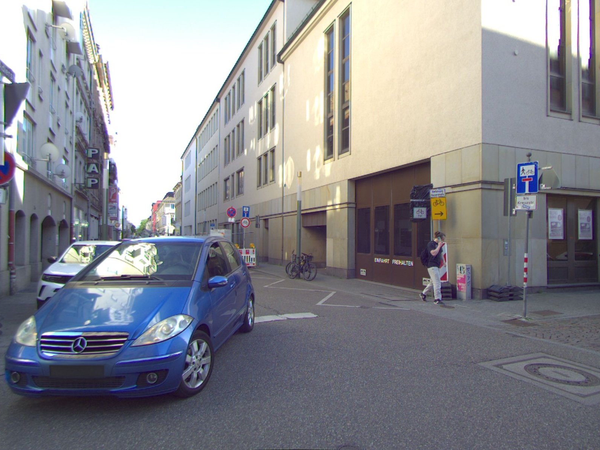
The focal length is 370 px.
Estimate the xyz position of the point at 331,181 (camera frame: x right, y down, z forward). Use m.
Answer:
(1.43, -1.93, 16.96)

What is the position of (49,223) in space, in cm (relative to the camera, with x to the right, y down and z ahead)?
(-1093, -7, 1602)

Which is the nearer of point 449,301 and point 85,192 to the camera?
point 449,301

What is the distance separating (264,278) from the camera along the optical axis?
1409cm

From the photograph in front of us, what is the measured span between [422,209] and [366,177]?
471 cm

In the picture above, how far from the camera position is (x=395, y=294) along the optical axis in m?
10.4

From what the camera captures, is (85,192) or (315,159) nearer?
(315,159)

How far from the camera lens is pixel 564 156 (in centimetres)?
1104

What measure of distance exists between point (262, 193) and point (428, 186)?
16.5m

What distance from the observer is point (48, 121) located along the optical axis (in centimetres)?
1531

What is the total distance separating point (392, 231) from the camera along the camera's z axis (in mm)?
13697

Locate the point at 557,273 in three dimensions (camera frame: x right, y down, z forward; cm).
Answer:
(767, 140, 1106)

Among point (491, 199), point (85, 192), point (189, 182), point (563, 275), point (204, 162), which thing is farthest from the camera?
point (189, 182)

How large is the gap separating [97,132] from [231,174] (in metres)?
12.2

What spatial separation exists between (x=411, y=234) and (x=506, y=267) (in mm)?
3434

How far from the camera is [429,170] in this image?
11.2 m

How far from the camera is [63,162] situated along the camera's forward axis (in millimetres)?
18567

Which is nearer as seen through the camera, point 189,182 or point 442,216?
point 442,216

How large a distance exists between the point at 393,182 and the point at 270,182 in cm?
1226

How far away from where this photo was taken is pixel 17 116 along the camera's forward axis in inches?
428

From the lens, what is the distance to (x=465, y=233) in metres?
10.1

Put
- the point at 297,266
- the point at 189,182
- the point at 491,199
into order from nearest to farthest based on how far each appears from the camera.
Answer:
the point at 491,199 → the point at 297,266 → the point at 189,182

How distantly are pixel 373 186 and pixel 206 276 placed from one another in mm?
11374
